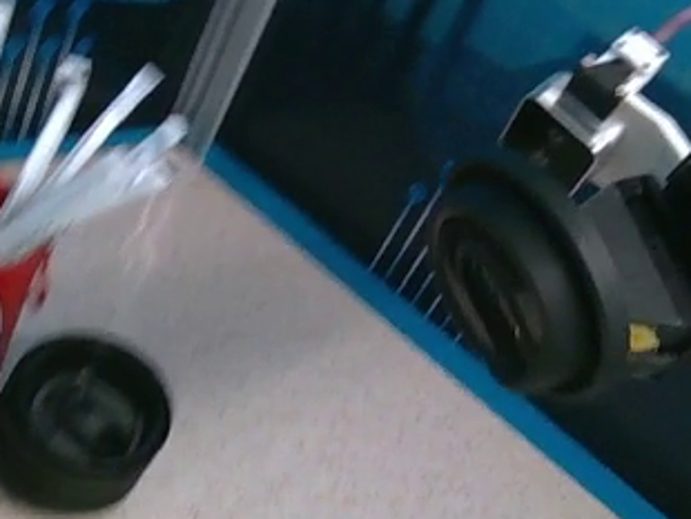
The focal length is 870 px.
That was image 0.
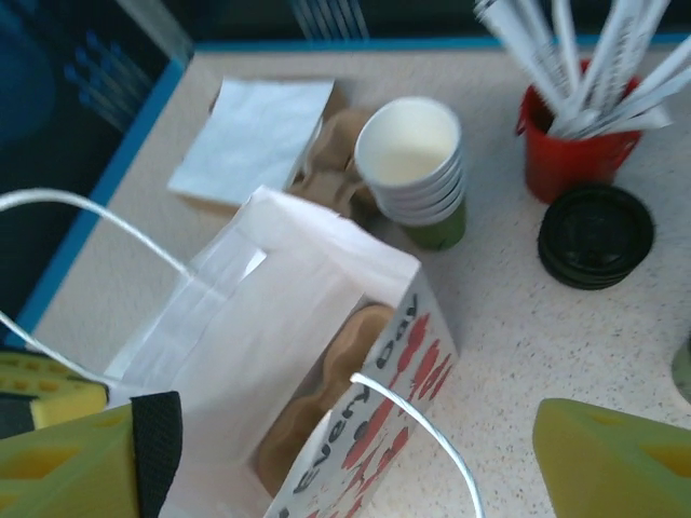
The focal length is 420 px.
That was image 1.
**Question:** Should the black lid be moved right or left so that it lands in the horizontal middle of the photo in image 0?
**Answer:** right

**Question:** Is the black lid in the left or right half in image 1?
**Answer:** right

